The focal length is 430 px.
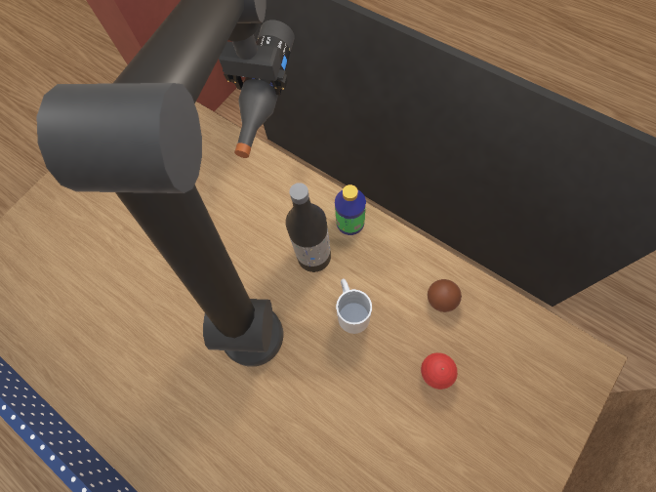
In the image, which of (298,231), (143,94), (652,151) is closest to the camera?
(143,94)

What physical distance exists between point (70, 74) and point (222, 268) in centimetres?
217.8

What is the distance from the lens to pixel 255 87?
2.851 ft

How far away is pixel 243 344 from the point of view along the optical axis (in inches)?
29.63

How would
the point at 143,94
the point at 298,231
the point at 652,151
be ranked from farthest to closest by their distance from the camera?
the point at 652,151 > the point at 298,231 > the point at 143,94

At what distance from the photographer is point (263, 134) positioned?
197.1 cm

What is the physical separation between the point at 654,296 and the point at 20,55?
10.239 feet

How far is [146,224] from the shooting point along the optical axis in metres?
0.447

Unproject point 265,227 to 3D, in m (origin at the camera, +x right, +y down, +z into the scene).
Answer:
(-0.147, -0.041, 1.000)

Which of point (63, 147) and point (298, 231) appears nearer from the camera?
point (63, 147)

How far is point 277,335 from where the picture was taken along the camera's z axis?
0.873 metres

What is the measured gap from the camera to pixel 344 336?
0.900m

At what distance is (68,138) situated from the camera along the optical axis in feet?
1.135

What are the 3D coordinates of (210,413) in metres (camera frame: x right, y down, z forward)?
(-0.236, 0.334, 0.857)

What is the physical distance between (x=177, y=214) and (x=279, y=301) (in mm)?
516

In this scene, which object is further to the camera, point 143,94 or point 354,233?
point 354,233

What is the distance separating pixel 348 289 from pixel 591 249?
78.5 centimetres

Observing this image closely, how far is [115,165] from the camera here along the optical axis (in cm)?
35.3

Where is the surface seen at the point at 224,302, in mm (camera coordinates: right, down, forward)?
(-152, 82, 627)

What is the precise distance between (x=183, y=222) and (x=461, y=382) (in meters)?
0.646

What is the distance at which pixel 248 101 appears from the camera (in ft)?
2.846

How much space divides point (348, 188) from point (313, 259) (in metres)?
0.156
